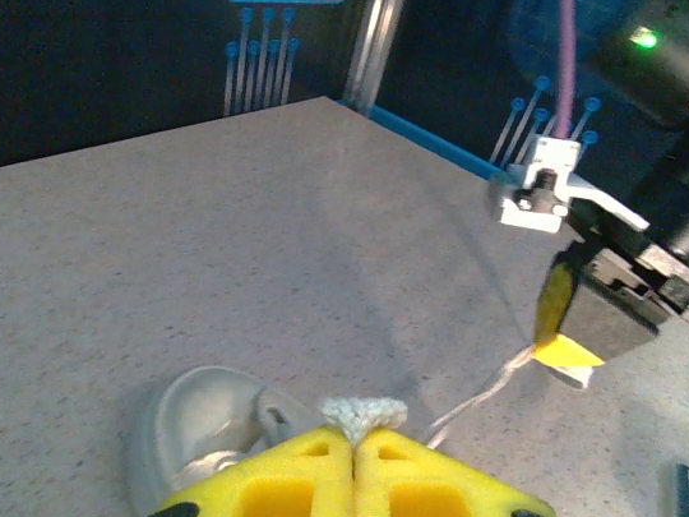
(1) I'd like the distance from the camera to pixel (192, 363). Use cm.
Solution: 33.5 cm
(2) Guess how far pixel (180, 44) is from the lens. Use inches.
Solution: 22.0 in
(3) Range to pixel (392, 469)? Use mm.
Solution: 72 mm
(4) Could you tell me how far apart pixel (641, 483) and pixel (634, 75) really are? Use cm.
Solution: 27.6 cm
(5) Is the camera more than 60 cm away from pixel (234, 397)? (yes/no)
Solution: no
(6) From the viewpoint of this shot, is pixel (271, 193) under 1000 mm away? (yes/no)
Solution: yes
